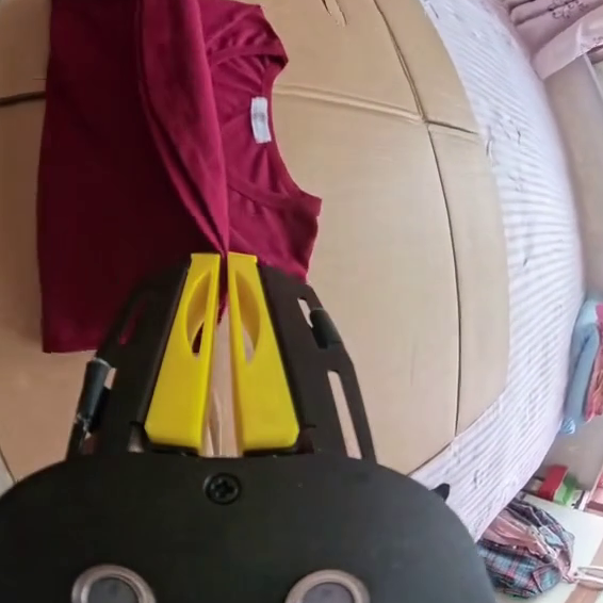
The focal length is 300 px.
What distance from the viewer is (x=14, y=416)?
24.0cm

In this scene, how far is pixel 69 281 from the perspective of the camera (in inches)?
10.48

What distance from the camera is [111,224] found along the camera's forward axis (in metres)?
0.275

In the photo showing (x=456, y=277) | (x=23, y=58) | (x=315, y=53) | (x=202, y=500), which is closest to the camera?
(x=202, y=500)

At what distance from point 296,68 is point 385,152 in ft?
0.723

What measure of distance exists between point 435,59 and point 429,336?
0.747 meters

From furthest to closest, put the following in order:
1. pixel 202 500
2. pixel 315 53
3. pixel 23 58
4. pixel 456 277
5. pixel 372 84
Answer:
pixel 456 277, pixel 372 84, pixel 315 53, pixel 23 58, pixel 202 500

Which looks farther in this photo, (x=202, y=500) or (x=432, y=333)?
(x=432, y=333)

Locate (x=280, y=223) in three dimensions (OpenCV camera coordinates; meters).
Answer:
(-0.026, -0.105, 0.395)

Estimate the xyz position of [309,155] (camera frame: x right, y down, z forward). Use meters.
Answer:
(0.020, -0.218, 0.422)

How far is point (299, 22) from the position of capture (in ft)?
1.366

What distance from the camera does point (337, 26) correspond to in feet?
1.529

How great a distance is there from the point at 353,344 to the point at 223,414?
227mm

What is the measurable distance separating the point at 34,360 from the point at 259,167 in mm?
385

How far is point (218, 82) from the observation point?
32.5 centimetres

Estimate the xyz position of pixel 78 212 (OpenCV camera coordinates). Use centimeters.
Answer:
(-24.8, -9.6, 26.1)

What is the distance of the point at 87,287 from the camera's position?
0.903 ft

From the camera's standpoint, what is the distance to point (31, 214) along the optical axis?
9.38 inches

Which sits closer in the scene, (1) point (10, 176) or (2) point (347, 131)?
(1) point (10, 176)

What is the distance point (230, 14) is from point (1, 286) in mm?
533

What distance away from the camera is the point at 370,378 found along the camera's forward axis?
0.509 m

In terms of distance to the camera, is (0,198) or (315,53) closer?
(0,198)

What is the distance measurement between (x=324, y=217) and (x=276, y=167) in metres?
0.104
